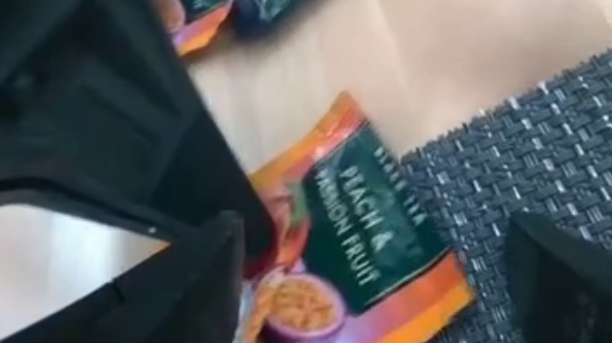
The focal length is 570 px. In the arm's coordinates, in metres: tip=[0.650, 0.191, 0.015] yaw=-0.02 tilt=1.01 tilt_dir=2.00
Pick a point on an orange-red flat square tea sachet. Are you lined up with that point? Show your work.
Orange-red flat square tea sachet: pixel (330, 267)
Going straight down, the gripper lands at: (405, 263)
Gap right in the image ≈ -0.018 m
Gap up in the image ≈ 0.003 m
Image right, in the arm's axes = (cos(yaw), sin(yaw)) = (cos(-0.02), sin(-0.02)) = (1.000, -0.020)
Image up, in the arm's axes = (-sin(yaw), cos(yaw)) = (0.020, 1.000)
Move = gap right · image right + gap up · image up = -0.018 · (1.000, -0.020) + 0.003 · (0.020, 1.000) = (-0.018, 0.003) m
Goal = tip + move = (0.650, 0.191) + (-0.018, 0.003) = (0.632, 0.194) m
Distance to move = √((-0.018)² + 0.003²) = 0.018 m
Lined up (within 0.02 m)? 0.018 < 0.02, so yes
